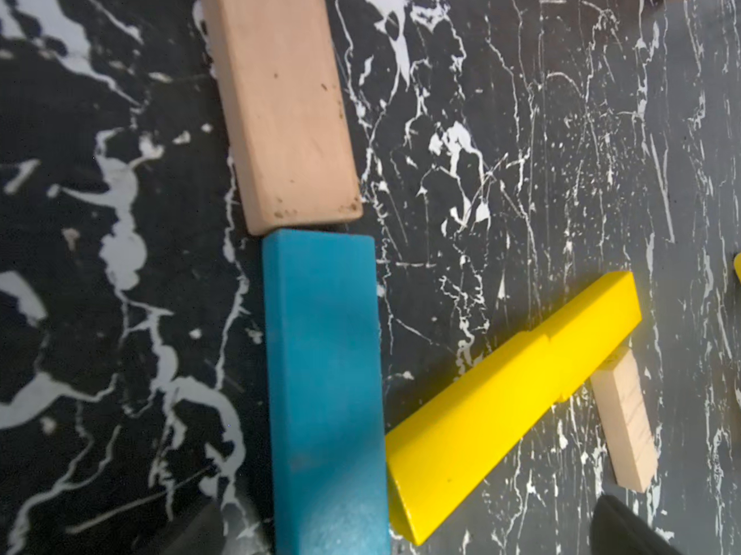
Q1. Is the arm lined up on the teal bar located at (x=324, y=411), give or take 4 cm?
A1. yes

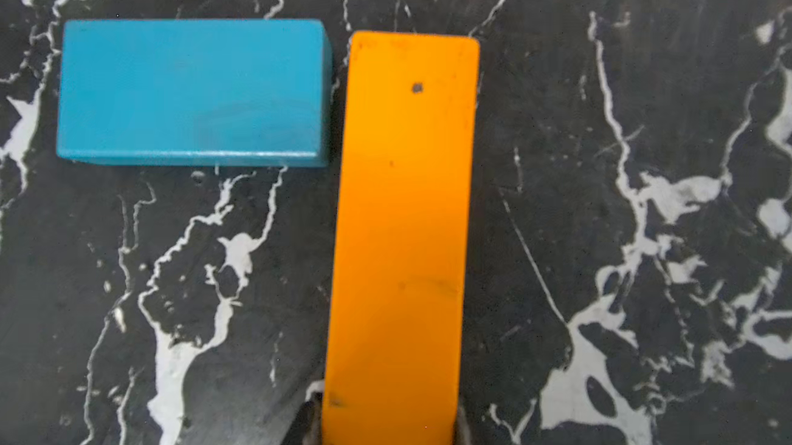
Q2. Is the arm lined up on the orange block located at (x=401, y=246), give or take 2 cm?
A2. no

